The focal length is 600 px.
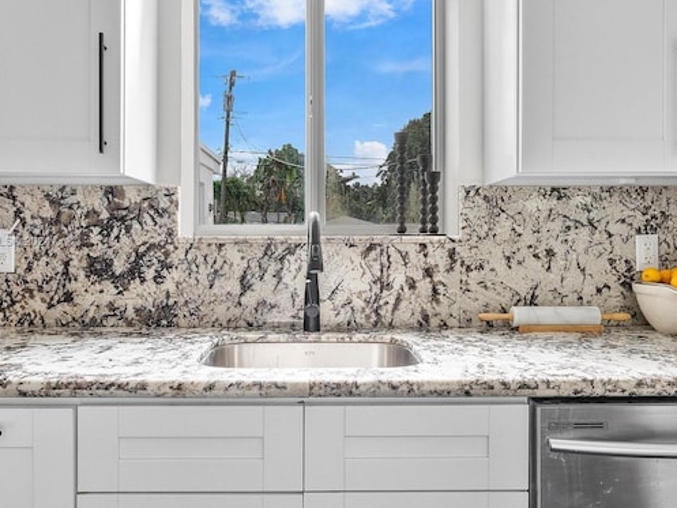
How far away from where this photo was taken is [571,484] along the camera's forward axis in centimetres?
136

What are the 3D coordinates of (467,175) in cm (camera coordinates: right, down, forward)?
(44, -27, 203)

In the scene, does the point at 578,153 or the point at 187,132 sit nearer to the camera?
the point at 578,153

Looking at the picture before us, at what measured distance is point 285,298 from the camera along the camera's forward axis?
2.01 meters

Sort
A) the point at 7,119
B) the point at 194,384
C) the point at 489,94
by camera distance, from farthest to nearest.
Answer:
the point at 489,94 > the point at 7,119 > the point at 194,384

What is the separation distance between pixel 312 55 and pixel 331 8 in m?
0.20

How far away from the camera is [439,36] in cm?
220

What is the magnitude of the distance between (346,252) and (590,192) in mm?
845

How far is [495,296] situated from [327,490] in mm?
973

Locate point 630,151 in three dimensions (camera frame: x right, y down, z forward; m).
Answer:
(0.81, -0.28, 1.69)

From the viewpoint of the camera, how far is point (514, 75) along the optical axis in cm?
170

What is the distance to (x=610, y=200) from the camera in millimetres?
2052

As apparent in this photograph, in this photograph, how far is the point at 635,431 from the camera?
138 cm

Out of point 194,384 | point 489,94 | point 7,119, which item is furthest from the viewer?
point 489,94

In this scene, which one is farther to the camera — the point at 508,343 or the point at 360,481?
the point at 508,343

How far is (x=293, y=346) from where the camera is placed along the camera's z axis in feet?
6.21

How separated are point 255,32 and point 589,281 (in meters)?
1.48

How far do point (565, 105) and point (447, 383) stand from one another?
0.86 metres

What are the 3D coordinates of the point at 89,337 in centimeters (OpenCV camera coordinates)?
(-76, 25, 178)

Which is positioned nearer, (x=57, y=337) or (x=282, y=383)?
(x=282, y=383)

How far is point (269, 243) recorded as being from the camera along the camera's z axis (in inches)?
79.2

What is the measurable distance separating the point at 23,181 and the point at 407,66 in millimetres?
1395

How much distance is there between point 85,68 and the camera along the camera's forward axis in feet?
5.11
